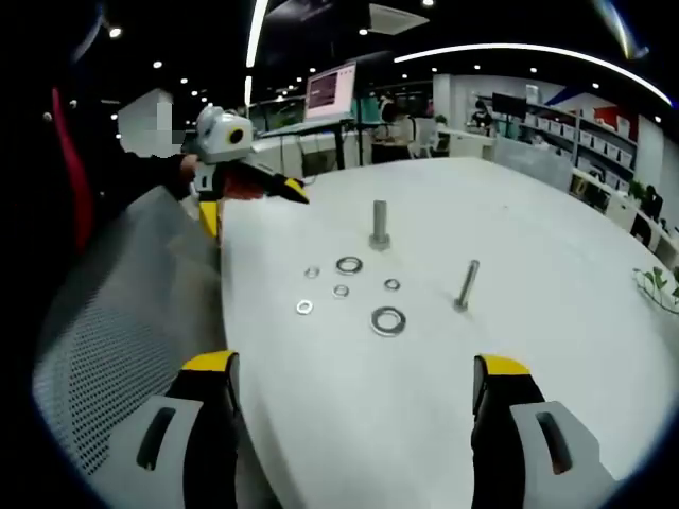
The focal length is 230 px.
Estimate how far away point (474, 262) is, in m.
0.18
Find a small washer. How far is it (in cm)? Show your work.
Position in the image: (387, 310)
Opposite edges: (371, 321), (405, 321)
Span in the image = 405 - 371 = 34 px
True span ≈ 3.4 cm
Depth = focal length * true span / span in the image = 230 * 3.4 / 34 = 23.0 cm
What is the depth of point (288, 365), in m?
0.18
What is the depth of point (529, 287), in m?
0.22
